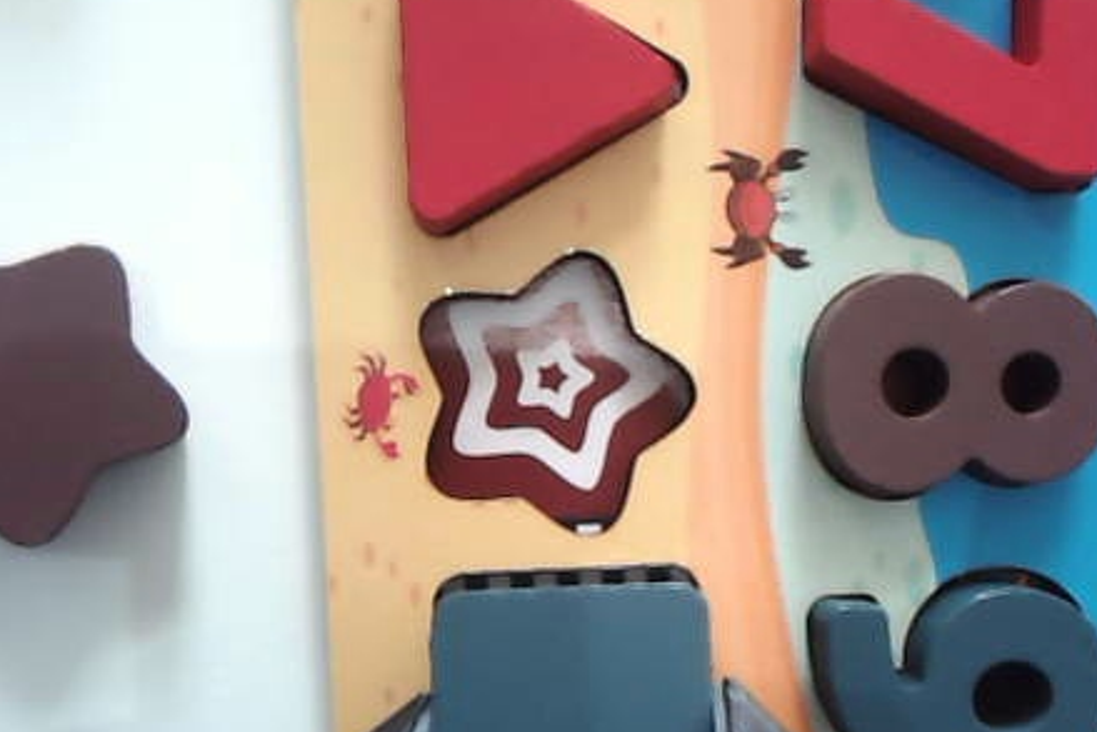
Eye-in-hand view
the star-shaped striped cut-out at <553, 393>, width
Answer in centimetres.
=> Around 3.3 centimetres, I'd say.
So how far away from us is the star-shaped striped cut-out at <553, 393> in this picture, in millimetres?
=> 145 millimetres, roughly.
